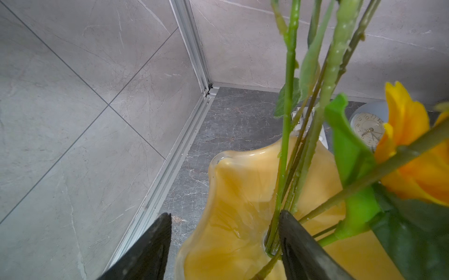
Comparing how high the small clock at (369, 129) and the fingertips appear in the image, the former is higher.
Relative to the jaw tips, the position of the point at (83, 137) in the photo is higher.
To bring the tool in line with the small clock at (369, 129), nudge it right.
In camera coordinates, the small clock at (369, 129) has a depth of 29 cm.
